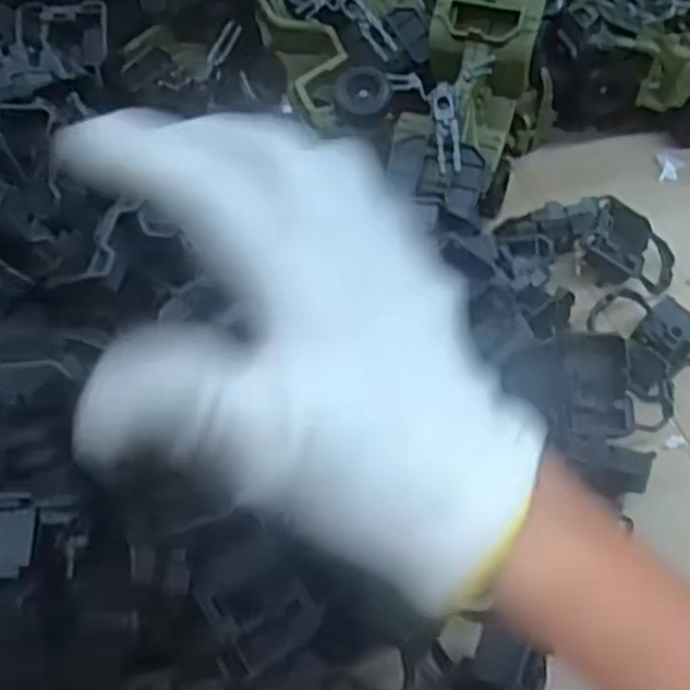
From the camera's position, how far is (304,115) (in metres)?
0.585

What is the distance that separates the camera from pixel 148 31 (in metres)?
0.623

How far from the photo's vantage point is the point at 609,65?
1.984ft

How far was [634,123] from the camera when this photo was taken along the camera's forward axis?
0.686 m

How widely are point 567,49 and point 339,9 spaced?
18.0 centimetres

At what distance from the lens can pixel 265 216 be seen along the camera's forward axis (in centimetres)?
21.4

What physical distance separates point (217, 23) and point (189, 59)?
37 millimetres

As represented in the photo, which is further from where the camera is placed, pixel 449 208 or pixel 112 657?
pixel 449 208

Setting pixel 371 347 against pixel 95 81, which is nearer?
pixel 371 347

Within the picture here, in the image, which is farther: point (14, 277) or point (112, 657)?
point (14, 277)

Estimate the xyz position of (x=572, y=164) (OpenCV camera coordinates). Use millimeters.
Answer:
(198, -158, 670)

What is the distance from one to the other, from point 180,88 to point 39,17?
10.9 cm

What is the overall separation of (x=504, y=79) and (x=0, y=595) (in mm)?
450

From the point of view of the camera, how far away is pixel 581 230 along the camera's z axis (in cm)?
56.1

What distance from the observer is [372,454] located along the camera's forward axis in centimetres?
21.3

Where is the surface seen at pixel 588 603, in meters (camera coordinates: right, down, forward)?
(0.072, 0.076, 0.228)

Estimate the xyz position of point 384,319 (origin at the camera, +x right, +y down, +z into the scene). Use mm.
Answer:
(11, -7, 222)

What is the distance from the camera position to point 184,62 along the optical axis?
63.3 cm

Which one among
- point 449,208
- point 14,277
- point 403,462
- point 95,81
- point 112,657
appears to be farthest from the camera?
point 95,81

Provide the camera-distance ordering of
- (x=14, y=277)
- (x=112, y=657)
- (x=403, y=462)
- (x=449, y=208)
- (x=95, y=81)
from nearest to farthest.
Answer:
(x=403, y=462), (x=112, y=657), (x=14, y=277), (x=449, y=208), (x=95, y=81)

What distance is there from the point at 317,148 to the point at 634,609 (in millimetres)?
172

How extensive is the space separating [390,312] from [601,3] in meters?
0.495

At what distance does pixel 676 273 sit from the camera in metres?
0.576
